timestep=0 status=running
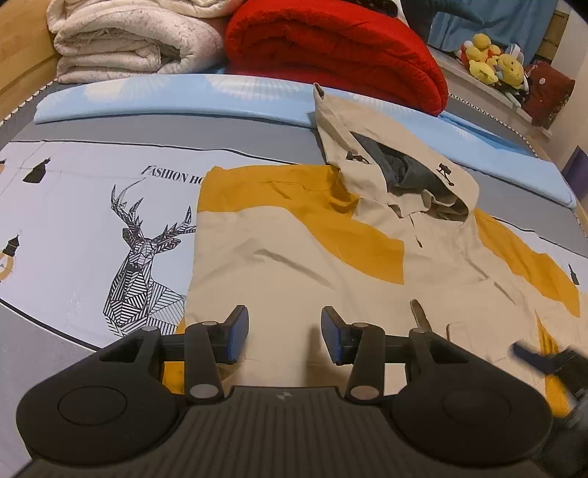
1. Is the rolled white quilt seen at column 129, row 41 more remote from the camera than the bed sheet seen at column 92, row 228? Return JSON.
{"estimate": true}
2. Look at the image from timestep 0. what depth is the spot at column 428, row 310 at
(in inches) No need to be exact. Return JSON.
{"estimate_in": 11}
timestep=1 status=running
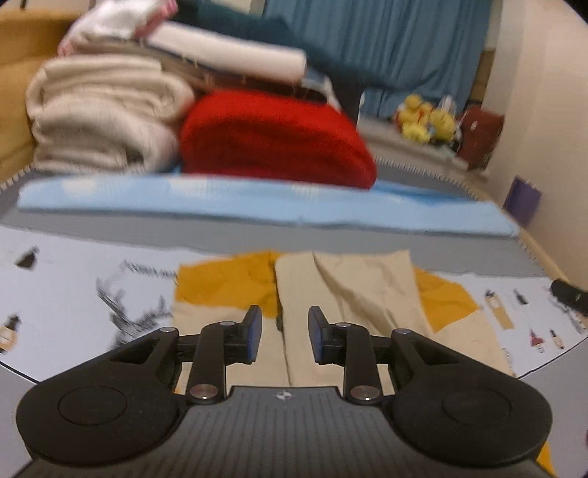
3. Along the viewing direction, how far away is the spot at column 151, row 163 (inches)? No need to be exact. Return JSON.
{"estimate_in": 24}
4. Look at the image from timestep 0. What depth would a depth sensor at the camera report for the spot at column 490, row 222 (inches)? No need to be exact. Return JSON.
{"estimate_in": 16}
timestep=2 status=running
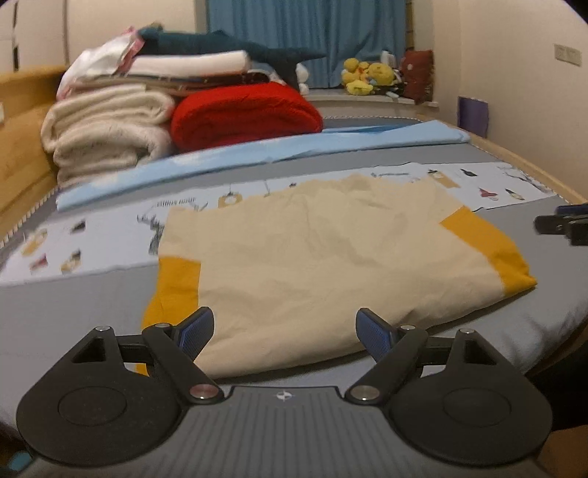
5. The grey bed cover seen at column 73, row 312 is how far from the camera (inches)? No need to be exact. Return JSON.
{"estimate_in": 14}
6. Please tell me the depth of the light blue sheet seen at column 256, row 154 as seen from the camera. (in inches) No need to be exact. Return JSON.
{"estimate_in": 34}
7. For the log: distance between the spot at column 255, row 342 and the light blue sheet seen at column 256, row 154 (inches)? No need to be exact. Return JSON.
{"estimate_in": 28}
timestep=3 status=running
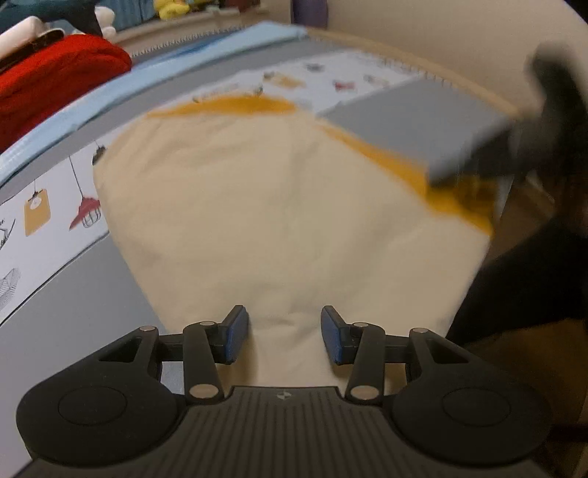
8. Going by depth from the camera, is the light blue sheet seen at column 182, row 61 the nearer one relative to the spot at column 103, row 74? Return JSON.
{"estimate": false}
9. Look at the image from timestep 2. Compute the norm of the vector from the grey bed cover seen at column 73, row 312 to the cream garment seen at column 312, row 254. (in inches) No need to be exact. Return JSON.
{"estimate_in": 16}
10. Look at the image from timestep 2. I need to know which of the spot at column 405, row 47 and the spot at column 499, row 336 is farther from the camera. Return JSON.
{"estimate": "spot at column 405, row 47"}
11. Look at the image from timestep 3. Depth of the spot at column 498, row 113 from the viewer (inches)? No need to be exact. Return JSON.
{"estimate_in": 23}
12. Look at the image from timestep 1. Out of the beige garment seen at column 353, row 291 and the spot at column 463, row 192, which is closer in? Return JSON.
{"estimate": "beige garment seen at column 353, row 291"}
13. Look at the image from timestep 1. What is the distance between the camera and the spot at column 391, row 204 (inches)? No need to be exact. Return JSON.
{"estimate_in": 30}
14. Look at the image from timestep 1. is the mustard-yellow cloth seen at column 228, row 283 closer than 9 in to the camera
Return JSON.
{"estimate": false}
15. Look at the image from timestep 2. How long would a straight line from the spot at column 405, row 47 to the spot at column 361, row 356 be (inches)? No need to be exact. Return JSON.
{"estimate_in": 98}
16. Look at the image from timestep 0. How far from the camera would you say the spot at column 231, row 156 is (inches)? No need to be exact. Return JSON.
{"estimate_in": 16}
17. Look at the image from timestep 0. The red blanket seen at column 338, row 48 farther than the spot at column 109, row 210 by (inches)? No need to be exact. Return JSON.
{"estimate_in": 6}
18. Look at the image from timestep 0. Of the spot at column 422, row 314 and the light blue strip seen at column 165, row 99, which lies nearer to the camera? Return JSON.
{"estimate": "spot at column 422, row 314"}
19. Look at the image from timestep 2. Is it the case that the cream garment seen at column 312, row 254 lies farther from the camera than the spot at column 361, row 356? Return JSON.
{"estimate": true}
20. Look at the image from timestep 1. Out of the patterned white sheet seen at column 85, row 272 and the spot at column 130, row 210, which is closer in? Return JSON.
{"estimate": "patterned white sheet seen at column 85, row 272"}
